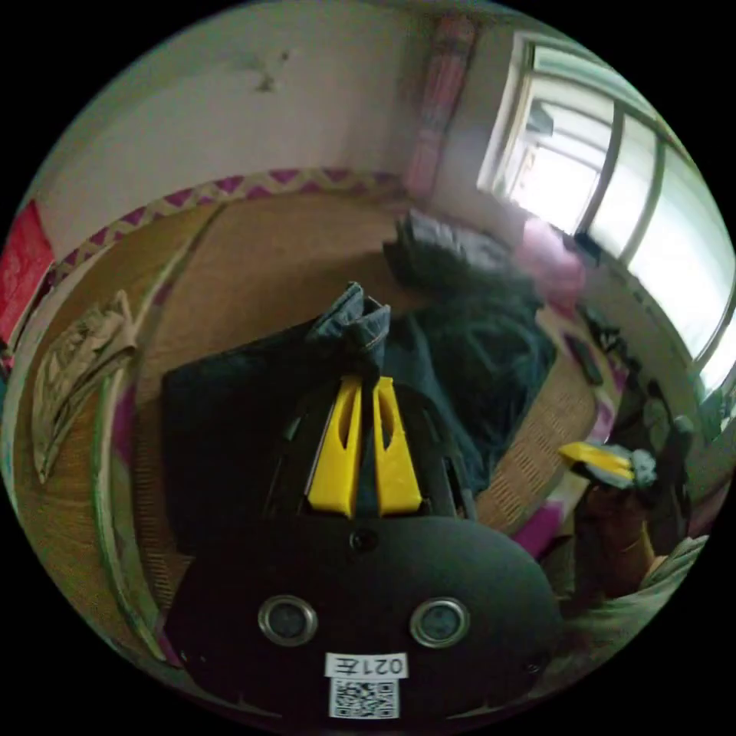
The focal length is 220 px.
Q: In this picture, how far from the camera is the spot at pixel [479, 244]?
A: 58.8 cm
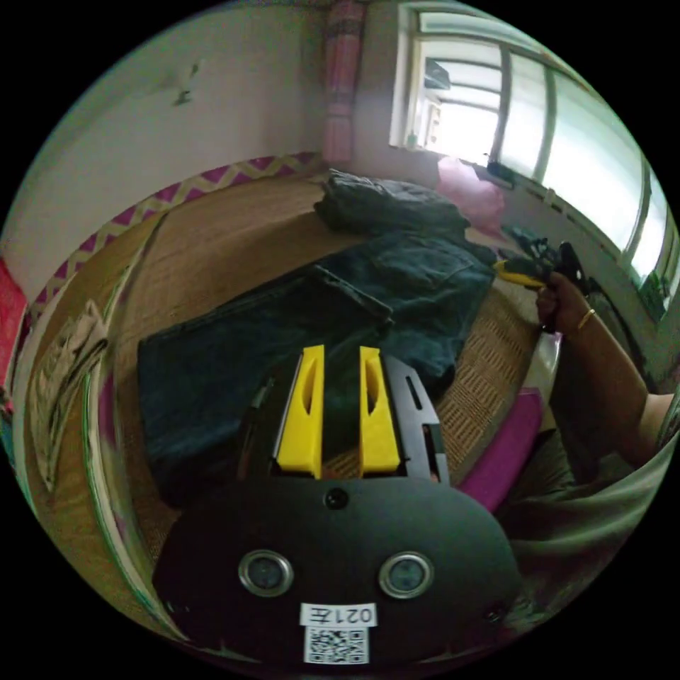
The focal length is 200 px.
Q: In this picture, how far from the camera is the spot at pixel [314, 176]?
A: 121.2 cm
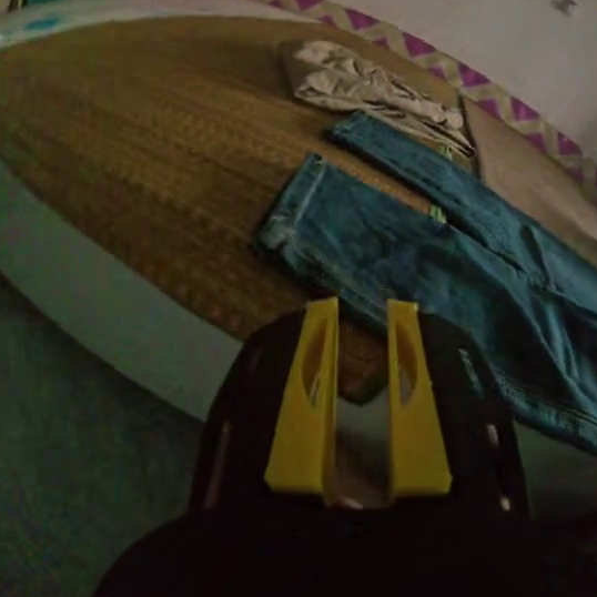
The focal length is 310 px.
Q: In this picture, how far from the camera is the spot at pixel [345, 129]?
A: 44.0 cm
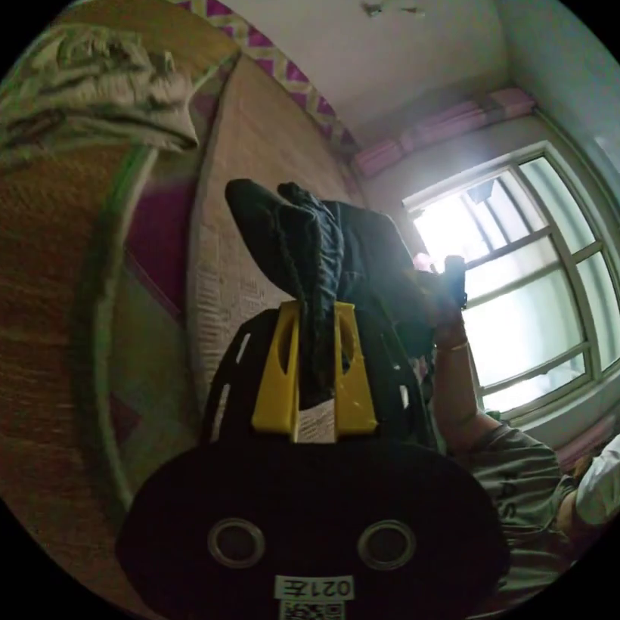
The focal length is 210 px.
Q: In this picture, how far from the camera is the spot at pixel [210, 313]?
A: 23.5 cm
